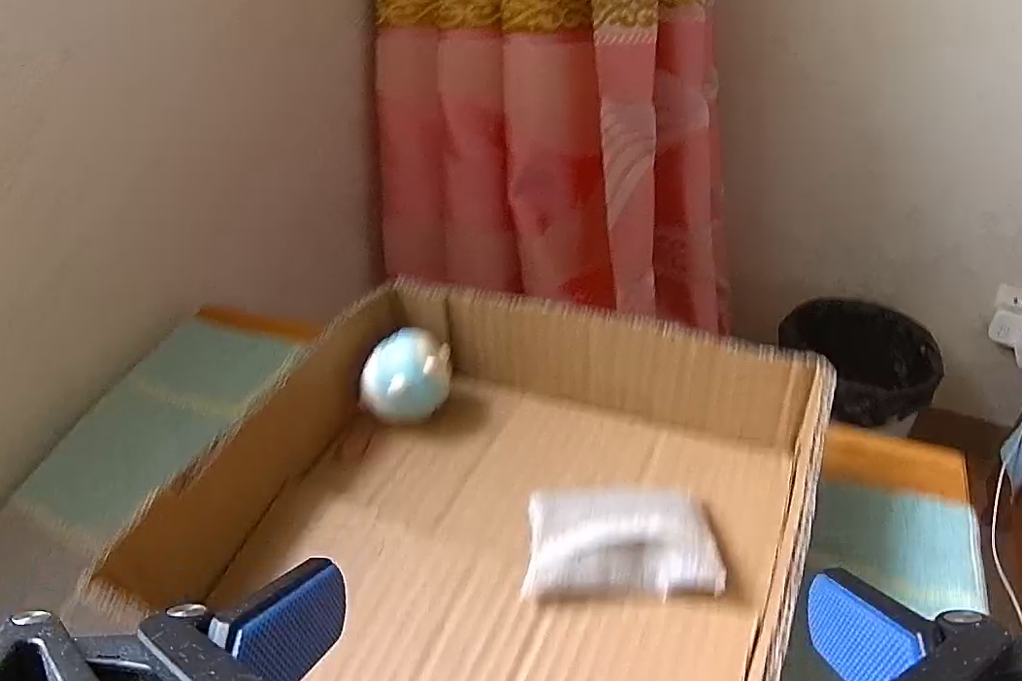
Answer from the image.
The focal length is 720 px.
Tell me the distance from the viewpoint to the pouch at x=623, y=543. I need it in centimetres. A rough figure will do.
31 centimetres
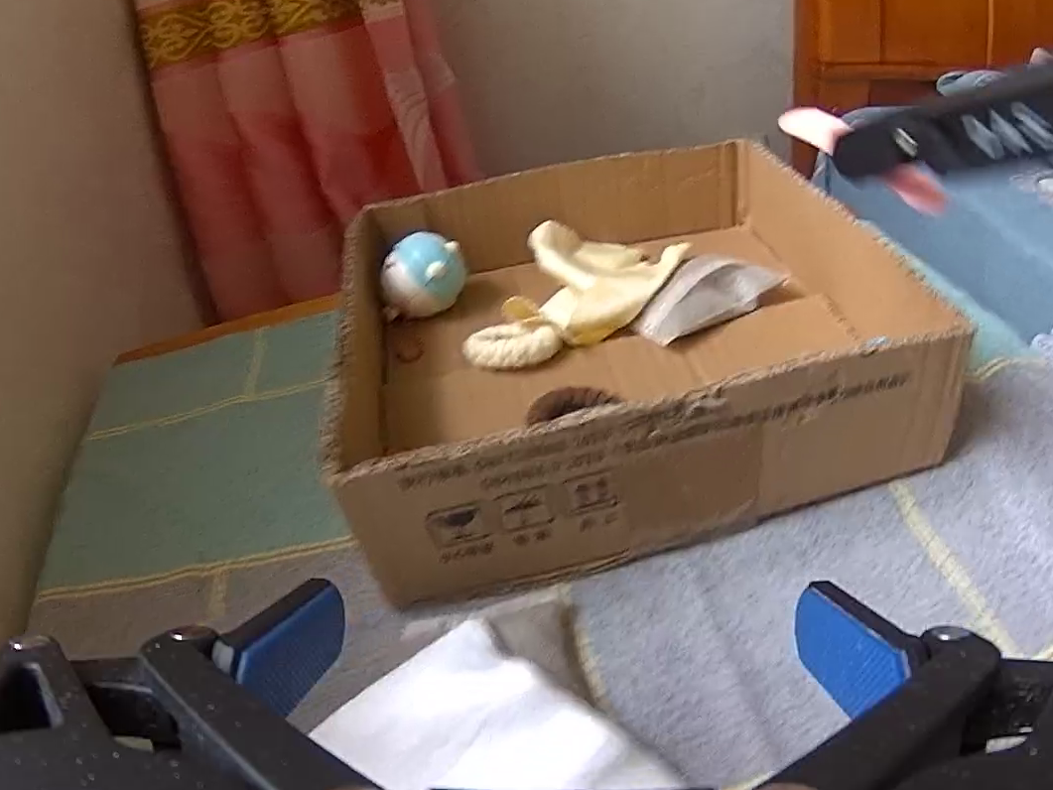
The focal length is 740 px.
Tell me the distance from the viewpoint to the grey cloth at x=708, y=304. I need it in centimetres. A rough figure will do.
38 centimetres
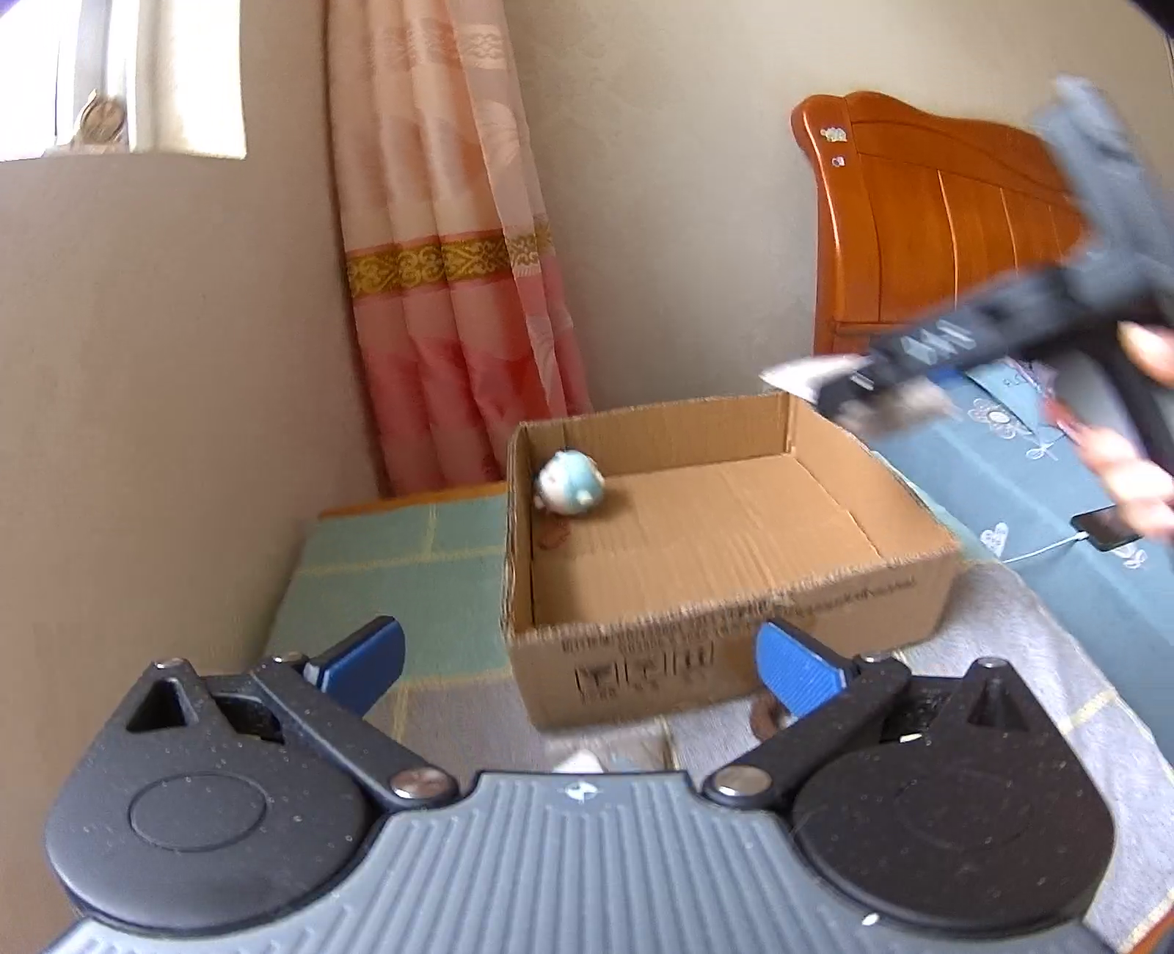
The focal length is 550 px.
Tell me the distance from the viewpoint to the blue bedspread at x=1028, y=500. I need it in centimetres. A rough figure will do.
59 centimetres
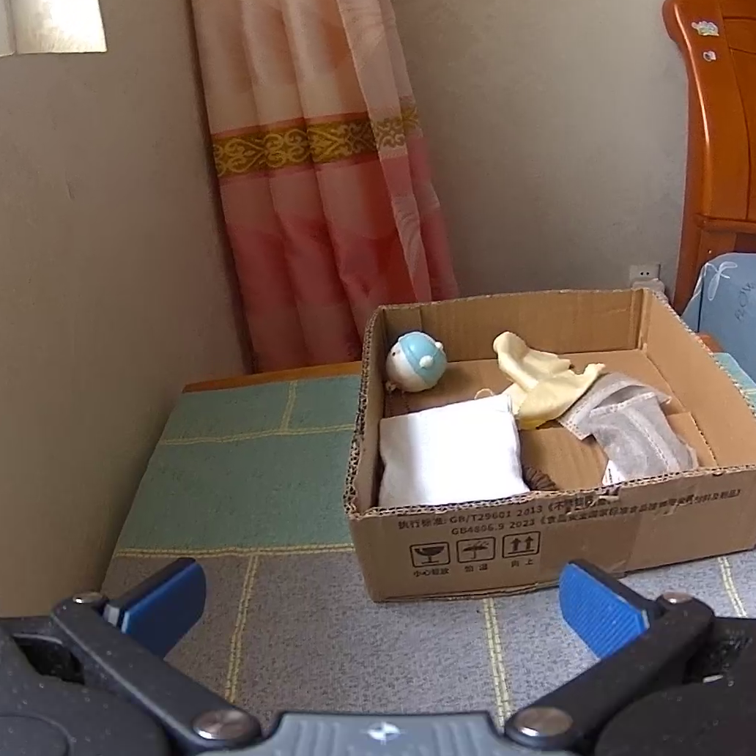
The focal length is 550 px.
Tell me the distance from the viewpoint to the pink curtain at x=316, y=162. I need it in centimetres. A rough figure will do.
70 centimetres
